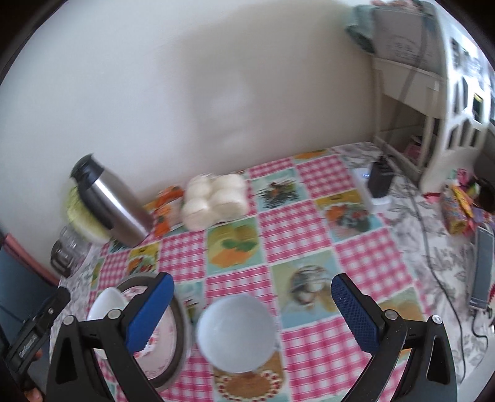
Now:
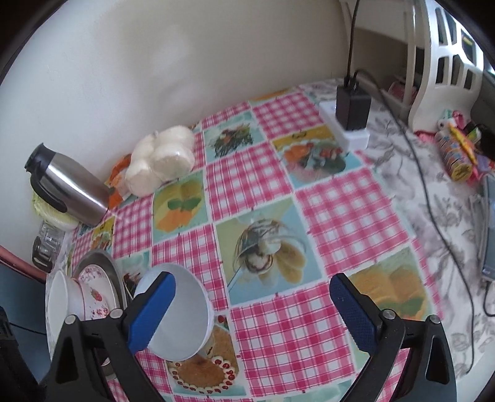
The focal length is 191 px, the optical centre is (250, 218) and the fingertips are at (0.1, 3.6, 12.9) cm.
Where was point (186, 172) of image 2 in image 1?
[239, 217]
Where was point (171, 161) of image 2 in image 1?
[232, 207]
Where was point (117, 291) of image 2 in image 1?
[176, 316]
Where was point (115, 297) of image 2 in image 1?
[174, 321]
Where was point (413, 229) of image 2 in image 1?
[416, 274]
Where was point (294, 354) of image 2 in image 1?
[330, 365]
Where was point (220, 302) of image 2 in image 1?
[274, 326]
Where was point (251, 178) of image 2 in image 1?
[299, 231]
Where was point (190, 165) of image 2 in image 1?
[244, 212]
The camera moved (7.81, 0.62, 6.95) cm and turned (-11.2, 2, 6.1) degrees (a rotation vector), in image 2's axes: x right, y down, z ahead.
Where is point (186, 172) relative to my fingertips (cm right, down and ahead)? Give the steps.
Same point in image 1: (239, 217)
Lens distortion: too large to triangulate
Depth ≈ 33.0 cm
Right of the camera ≈ -11.8 cm
Down from the camera ≈ -8.4 cm
Offset = (right, down, depth) - fingertips = (-11.8, -8.4, 33.0) - (0.1, 3.6, 12.9) = (-11.9, -12.0, 20.1) cm
Between the fingers? no
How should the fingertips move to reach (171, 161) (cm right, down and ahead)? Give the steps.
Same point in image 1: (232, 207)
Lens distortion: too large to triangulate
Depth ≈ 29.6 cm
Right of the camera ≈ -13.6 cm
Down from the camera ≈ -9.6 cm
Offset = (right, down, depth) - fingertips = (-13.6, -9.6, 29.6) - (0.1, 3.6, 12.9) = (-13.7, -13.2, 16.7) cm
Between the fingers? no
